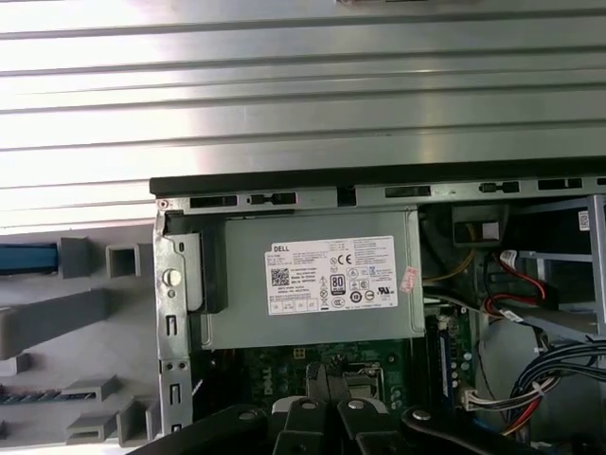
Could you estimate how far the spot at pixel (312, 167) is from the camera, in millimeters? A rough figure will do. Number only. 382
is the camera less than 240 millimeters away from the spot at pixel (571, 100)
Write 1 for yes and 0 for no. 0
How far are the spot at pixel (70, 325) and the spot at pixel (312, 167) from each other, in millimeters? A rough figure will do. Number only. 261
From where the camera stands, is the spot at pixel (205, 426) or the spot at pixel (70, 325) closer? spot at pixel (205, 426)
